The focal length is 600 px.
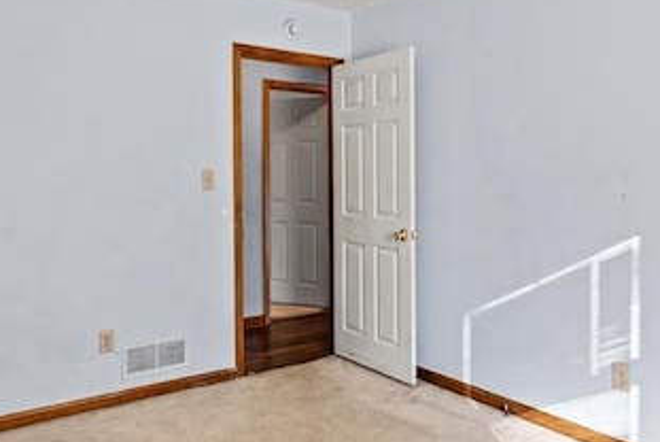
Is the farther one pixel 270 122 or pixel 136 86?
pixel 270 122

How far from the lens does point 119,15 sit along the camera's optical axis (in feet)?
10.4

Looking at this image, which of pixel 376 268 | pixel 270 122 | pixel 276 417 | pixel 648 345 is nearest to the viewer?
pixel 648 345

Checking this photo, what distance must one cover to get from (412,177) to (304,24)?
51.4 inches

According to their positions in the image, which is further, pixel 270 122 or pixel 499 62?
pixel 270 122

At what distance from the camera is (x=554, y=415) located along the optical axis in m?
3.00

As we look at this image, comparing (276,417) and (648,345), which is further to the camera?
(276,417)

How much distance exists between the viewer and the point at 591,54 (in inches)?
109

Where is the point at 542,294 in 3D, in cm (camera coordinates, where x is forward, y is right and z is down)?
(304, 104, 35)

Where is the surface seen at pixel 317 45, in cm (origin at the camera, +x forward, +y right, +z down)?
(402, -9, -120)

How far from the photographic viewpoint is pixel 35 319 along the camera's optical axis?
2992 millimetres

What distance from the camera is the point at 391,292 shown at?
12.2 ft

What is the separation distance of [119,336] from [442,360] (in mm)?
1848

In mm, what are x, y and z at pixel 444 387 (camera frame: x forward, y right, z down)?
(3588, 658, 959)

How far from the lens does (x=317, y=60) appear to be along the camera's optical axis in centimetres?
403

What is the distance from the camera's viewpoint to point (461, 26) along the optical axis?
338 centimetres

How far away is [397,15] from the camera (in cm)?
378

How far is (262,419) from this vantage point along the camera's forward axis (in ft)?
10.2

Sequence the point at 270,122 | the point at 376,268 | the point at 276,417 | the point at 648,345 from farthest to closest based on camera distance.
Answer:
the point at 270,122 > the point at 376,268 > the point at 276,417 > the point at 648,345

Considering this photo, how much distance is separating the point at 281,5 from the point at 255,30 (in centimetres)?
27

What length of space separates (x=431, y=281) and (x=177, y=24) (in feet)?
6.98

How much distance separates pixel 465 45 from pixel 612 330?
166 centimetres

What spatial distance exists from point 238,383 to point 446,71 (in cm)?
222
